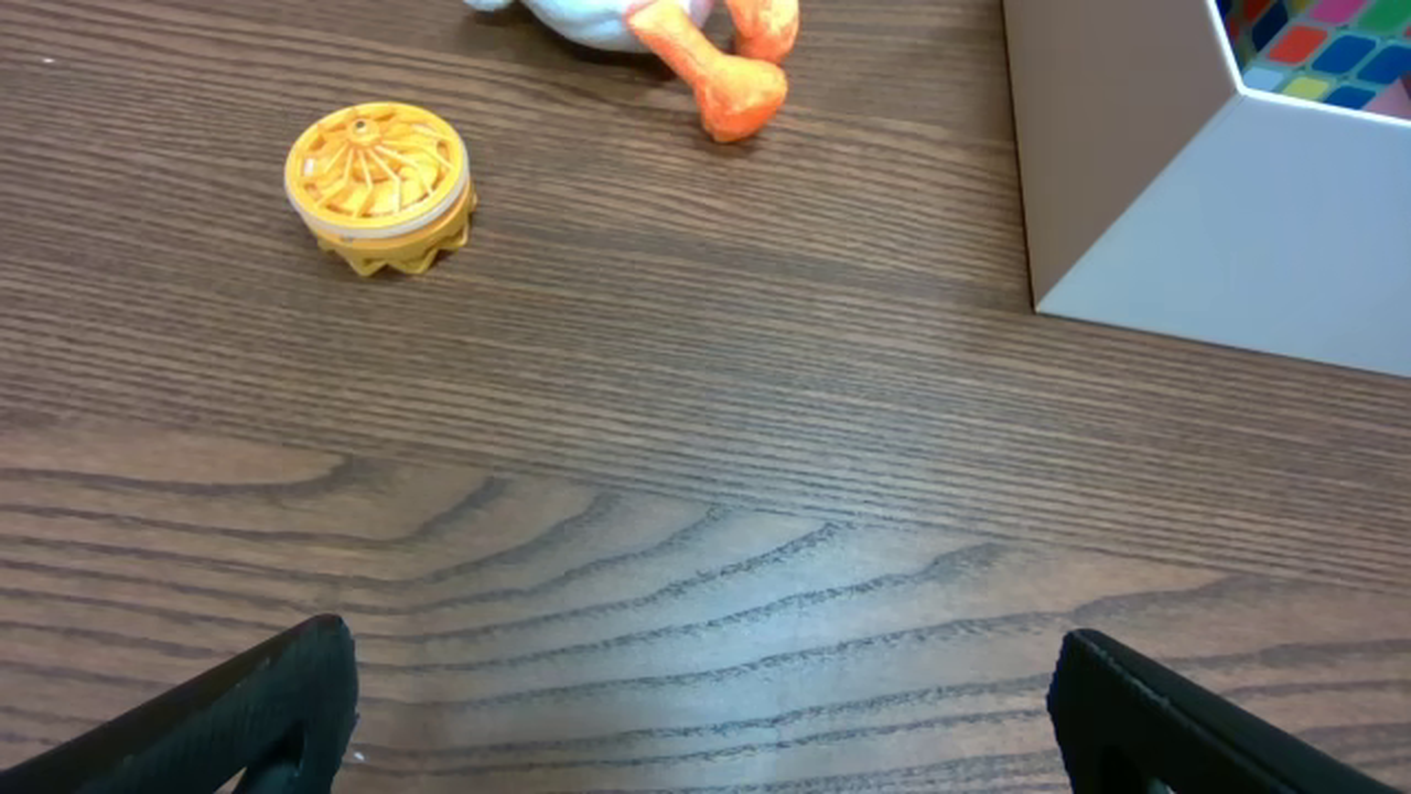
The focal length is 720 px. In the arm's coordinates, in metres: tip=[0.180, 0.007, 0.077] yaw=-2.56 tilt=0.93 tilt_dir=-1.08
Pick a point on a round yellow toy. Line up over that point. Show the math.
Round yellow toy: at (380, 188)
Going straight down, the gripper lands at: (658, 701)
Offset right in the picture ≈ -0.086 m
Offset up in the picture ≈ 0.131 m
Picture right, in the arm's axes = (cos(yaw), sin(yaw)) = (cos(-2.56), sin(-2.56)) = (-0.836, -0.549)
Picture up, in the arm's axes = (-sin(yaw), cos(yaw)) = (0.549, -0.836)
Move = offset right * picture right + offset up * picture up = -0.086 * (-0.836, -0.549) + 0.131 * (0.549, -0.836) = (0.144, -0.062) m
New position = tip + move = (0.180, 0.007) + (0.144, -0.062) = (0.324, -0.055) m
Length of the move = sqrt(0.144^2 + (-0.062)^2) = 0.157 m
Lined up before moving (within 0.02 m)? 0.157 >= 0.02, so no
